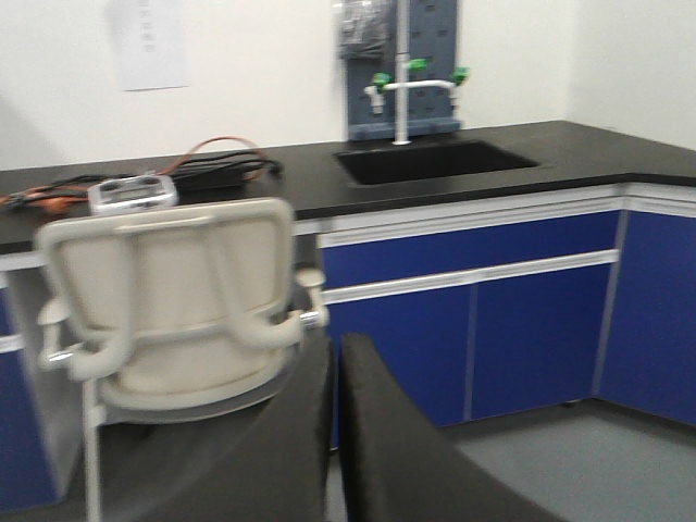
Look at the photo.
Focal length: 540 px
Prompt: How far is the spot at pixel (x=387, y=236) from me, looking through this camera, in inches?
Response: about 49.5 in

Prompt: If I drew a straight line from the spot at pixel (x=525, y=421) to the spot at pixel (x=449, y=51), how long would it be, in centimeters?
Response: about 119.9 cm

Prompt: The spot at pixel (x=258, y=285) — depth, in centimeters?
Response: about 102.7 cm

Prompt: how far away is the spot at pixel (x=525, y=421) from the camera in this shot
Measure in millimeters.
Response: about 1603 mm

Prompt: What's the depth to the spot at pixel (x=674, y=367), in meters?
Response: about 1.420 m

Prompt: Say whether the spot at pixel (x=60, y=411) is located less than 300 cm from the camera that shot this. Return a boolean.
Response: true

